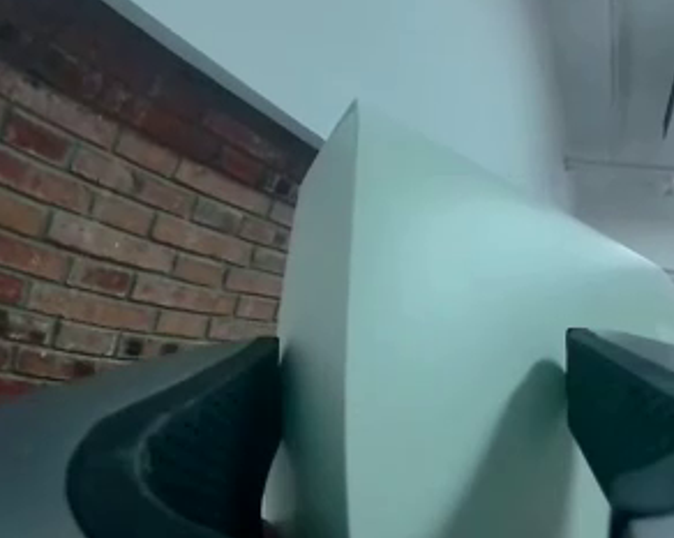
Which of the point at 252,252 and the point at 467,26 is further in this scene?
the point at 467,26

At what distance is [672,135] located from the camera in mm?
1897

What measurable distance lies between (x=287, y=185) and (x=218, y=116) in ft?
0.788

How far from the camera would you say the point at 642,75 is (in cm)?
184.1

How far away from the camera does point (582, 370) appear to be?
0.246ft

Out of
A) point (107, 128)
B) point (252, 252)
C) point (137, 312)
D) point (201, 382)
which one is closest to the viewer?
point (201, 382)

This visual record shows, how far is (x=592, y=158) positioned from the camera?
3.250 meters

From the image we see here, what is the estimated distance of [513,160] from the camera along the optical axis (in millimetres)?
1683

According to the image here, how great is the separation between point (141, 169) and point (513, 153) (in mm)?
1737

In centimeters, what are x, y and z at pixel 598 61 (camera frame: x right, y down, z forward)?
(201.8, -157.1, 189.1)

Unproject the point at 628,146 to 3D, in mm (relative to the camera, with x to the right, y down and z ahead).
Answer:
(3233, -1235, 2852)

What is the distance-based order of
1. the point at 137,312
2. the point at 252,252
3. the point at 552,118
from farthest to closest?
the point at 552,118
the point at 252,252
the point at 137,312

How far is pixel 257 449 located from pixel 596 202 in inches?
214.32

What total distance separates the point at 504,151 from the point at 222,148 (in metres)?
1.405

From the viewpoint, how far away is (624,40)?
161.8 cm

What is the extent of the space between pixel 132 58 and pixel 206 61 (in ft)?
0.509

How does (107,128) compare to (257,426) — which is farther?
(107,128)

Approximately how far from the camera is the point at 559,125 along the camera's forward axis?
2602 millimetres

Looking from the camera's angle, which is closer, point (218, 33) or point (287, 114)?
point (218, 33)

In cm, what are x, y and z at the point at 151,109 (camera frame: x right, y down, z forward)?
(-35.1, -26.6, 58.4)

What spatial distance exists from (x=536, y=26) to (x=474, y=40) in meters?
1.100

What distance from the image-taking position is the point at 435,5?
0.828 m

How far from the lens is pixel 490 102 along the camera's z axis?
1.289 m
